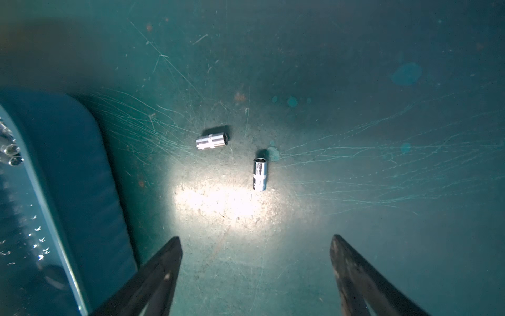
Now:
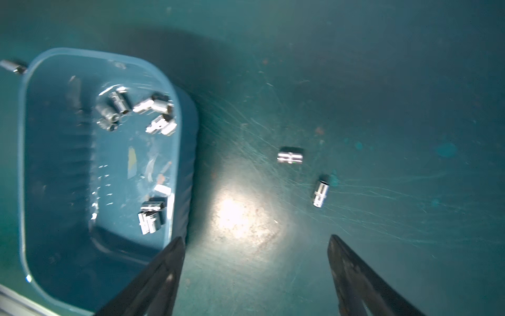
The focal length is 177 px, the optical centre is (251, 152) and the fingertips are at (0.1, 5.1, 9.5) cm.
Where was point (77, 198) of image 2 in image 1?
[12, 245]
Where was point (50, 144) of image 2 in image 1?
out of view
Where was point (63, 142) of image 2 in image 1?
out of view
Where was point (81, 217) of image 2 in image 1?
[25, 263]
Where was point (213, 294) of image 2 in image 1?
[186, 305]
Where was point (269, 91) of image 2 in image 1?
[166, 65]
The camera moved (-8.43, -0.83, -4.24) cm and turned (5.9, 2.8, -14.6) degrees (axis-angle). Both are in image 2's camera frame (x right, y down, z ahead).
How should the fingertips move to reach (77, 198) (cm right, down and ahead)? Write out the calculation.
Same point in image 1: (12, 245)
Lens distortion: small
Without the rotation = (12, 245) rotated by (-5.9, -2.8, 14.6) degrees = (-47, 203)
Shift in x = -47 - 77 = -124 px
Pixels from centre = -47 - 251 = -298 px
Depth = (focal length × move right - pixels from centre × move ahead) / shift = (177 × (-8.43) - (-298) × (-4.24)) / (-124) = (-1492.11 - 1263.52) / (-124) = -2755.63 / (-124) = 22.2 cm
Right of the camera ≈ -21.8 cm
Down from the camera ≈ 5.4 cm
Offset = (right, down, depth) - fingertips = (-21.8, 5.4, 22.2) - (0.1, 5.1, 9.5) = (-21.9, 0.3, 12.7) cm
Between the fingers? no
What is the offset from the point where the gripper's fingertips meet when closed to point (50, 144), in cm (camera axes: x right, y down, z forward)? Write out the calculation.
Same point in image 1: out of view, so can't triangulate
Depth ≈ 19.0 cm
Right of the camera = (x - centre x) × depth / focal length = (50 - 251) × 19.0 / 177 = -21.6 cm
Down from the camera = (y - centre y) × depth / focal length = (144 - 152) × 19.0 / 177 = -0.9 cm
Offset = (right, down, depth) - fingertips = (-21.6, -0.9, 19.0) - (0.1, 5.1, 9.5) = (-21.7, -6.0, 9.5) cm
Between the fingers? no
